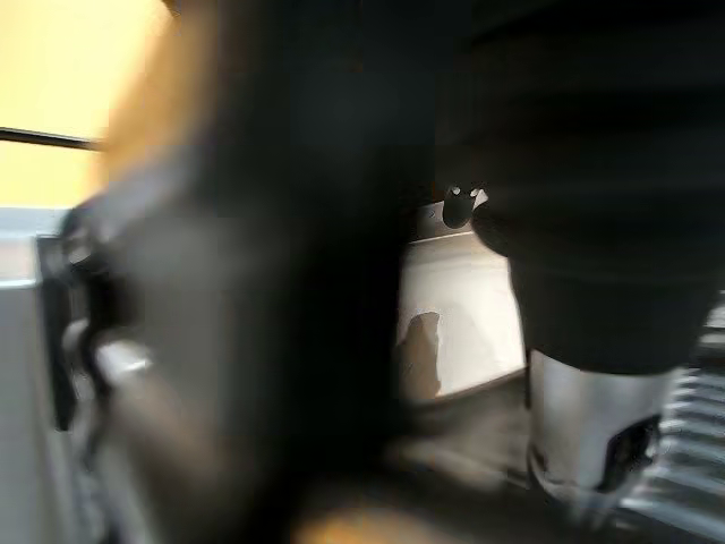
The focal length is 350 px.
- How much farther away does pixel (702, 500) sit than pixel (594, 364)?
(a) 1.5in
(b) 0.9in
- (b)
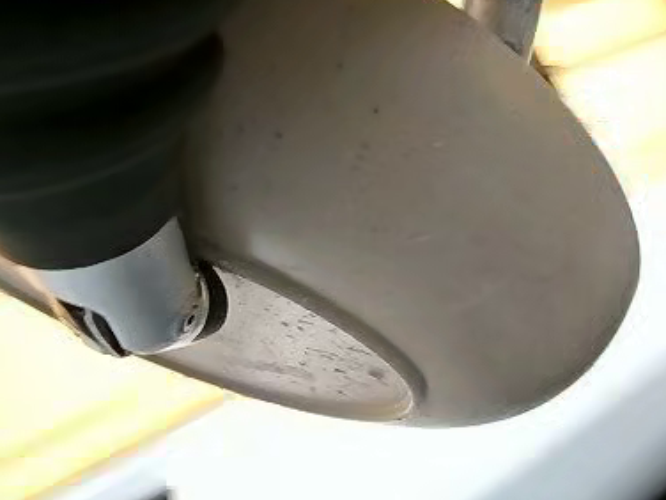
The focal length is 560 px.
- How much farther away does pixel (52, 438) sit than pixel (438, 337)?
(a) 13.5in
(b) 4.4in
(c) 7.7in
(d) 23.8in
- (d)
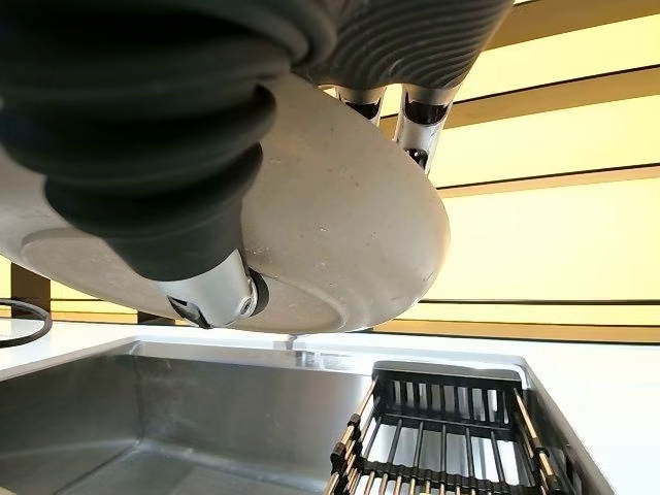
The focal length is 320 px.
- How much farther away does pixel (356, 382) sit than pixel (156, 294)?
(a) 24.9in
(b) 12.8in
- (b)
